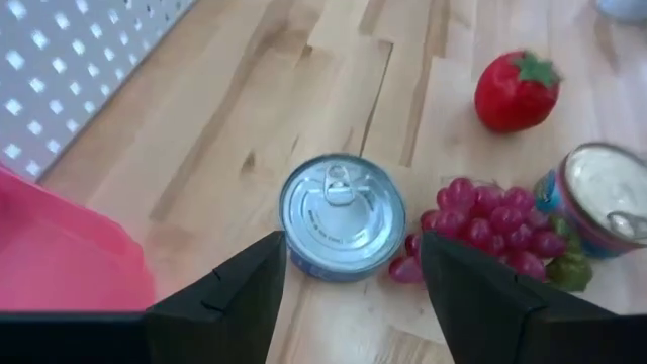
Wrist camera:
### Can you tell how far the spot at (351,42) is from the camera? Reply in plain English.
Roughly 13.7 inches from the viewpoint.

### Can you tell how far the spot at (594,101) is from the camera? Reply in plain English.
Roughly 13.8 inches from the viewpoint.

### Can you tell how far the spot at (535,41) is from the camera? Reply in plain English.
Roughly 15.4 inches from the viewpoint.

### Can you tell how far the spot at (195,115) is from the camera? Reply in plain English.
Roughly 10.9 inches from the viewpoint.

### Can you tell how far the spot at (602,234) is from the camera? Reply in plain English.
Roughly 8.9 inches from the viewpoint.

### Can you tell how far the spot at (335,292) is from the camera? Reply in plain English.
Roughly 8.6 inches from the viewpoint.

### From where this photo was taken, how far away is the spot at (624,157)? Reply in plain English.
Looks like 10.1 inches.

